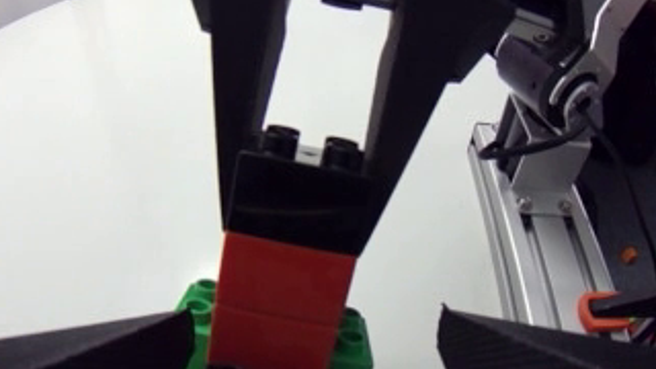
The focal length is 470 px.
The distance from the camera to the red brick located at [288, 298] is 10.9cm.
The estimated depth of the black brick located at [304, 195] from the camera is 10.5cm.
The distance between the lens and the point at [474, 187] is 42.0cm.
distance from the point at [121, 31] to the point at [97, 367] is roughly 69.3cm
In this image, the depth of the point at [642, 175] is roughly 154.1cm.
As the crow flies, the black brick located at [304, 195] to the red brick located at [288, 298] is 2.5cm.
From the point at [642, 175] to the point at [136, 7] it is 179.7cm.
